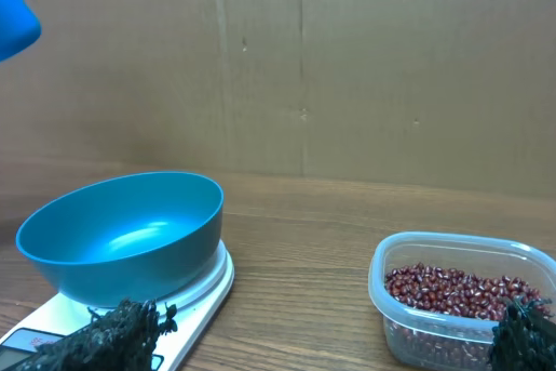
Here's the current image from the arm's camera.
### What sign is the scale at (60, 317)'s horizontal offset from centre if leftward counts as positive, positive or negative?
positive

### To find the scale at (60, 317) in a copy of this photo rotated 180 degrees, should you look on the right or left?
right

